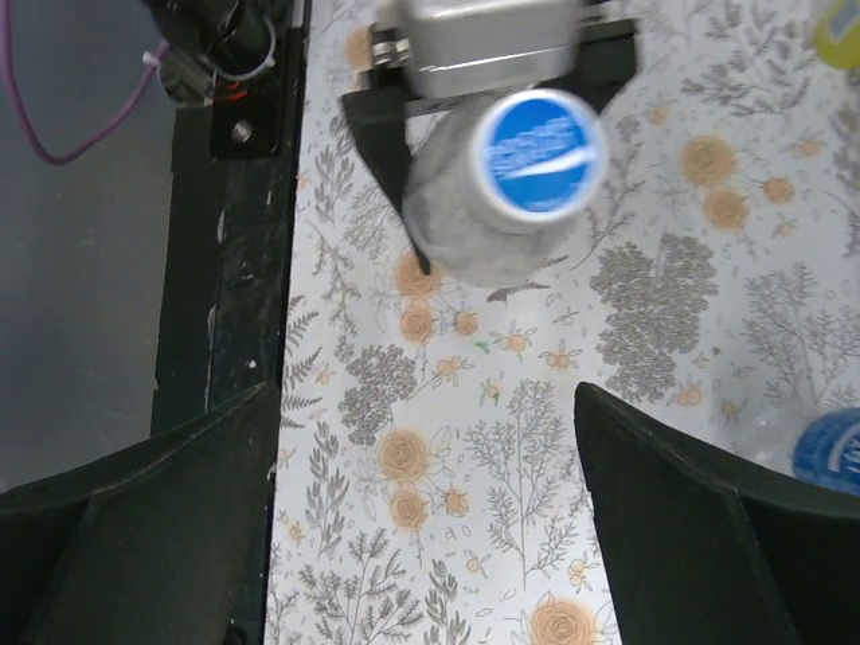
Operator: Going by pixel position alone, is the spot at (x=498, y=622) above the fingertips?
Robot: no
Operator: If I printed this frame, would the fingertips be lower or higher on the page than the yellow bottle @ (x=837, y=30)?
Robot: lower
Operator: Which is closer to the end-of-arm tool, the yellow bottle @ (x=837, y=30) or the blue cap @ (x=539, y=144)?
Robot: the blue cap
